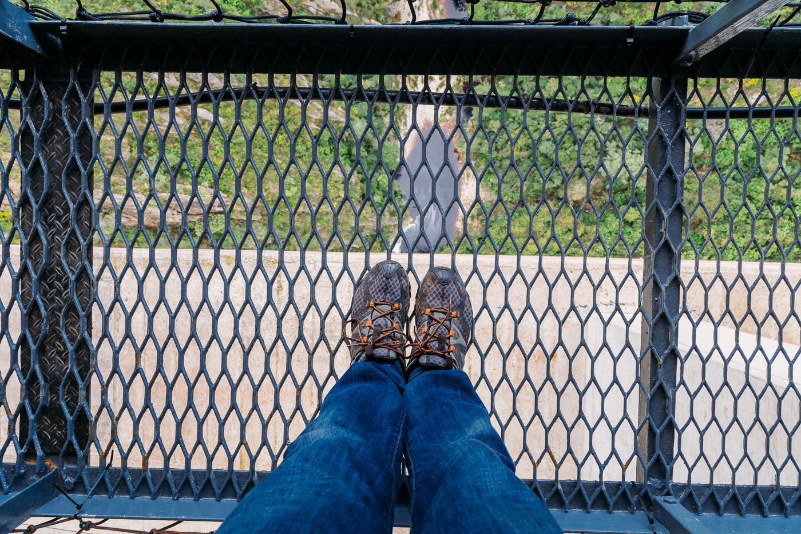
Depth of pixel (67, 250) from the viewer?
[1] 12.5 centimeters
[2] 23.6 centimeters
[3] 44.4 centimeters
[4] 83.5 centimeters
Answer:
4
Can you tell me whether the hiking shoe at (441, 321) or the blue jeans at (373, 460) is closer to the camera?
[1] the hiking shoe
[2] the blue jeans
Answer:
2
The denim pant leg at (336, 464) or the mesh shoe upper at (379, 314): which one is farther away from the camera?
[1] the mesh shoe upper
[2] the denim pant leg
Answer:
1
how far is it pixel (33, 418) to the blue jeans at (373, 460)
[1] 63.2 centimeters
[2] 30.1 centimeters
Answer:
1
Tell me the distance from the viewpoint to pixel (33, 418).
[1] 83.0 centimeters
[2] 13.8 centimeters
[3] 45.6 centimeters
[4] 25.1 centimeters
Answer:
1
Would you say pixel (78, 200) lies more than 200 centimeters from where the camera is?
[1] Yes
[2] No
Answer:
2
